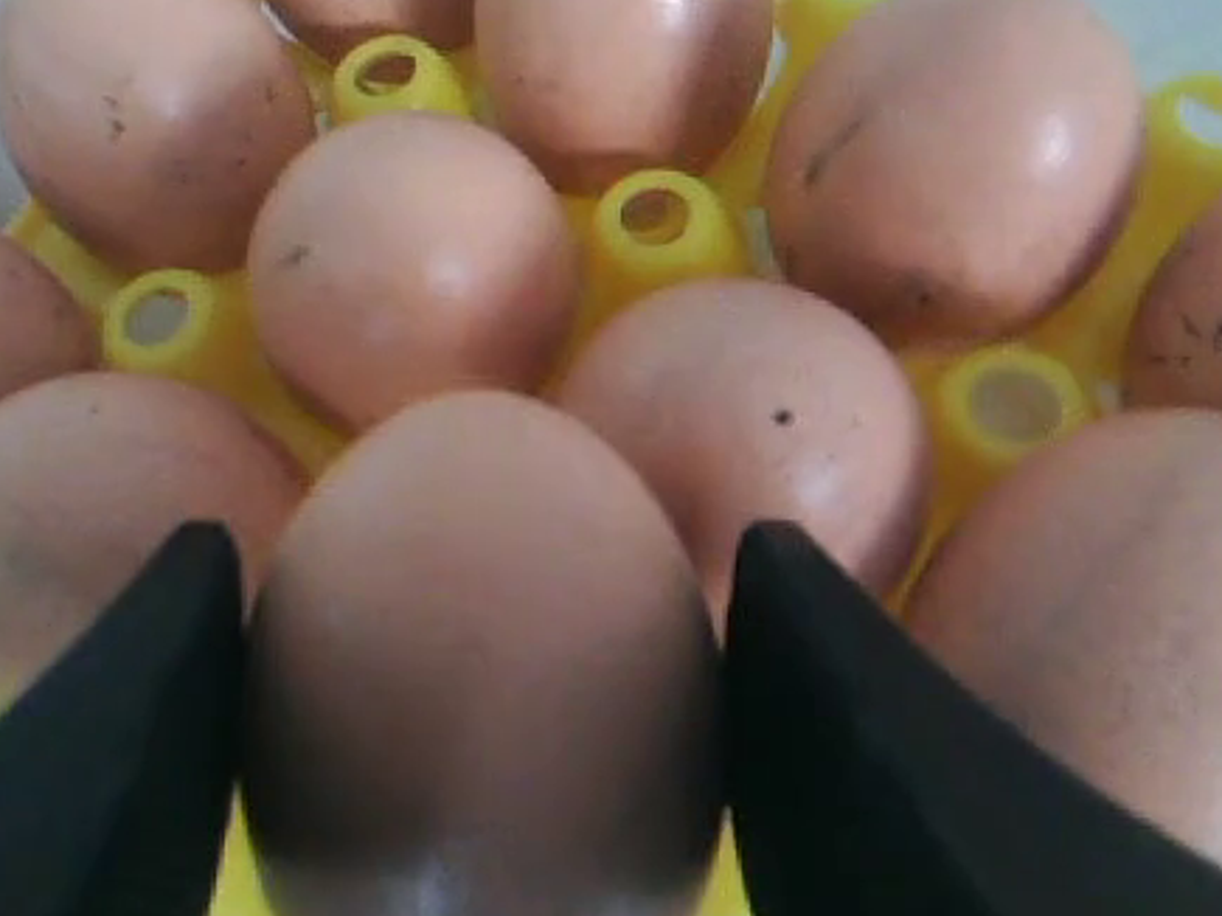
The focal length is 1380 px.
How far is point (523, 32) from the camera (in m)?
0.185
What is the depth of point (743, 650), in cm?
11.0
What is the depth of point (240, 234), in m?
0.194
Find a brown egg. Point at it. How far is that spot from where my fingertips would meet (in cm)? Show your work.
Where the fingertips would meet: pixel (489, 622), depth ≈ 12.0 cm
Brown egg: pixel (484, 689), depth ≈ 9.5 cm
Ahead = object depth - fingertip depth = 9.5 - 12.0 = -2.5 cm
Right of the fingertips ≈ 0.0 cm
Down from the fingertips ≈ -0.2 cm
Straight-line distance = √(ahead² + right² + down²) = √((-2.5)² + 0.0² + (-0.2)²) = 2.5 cm
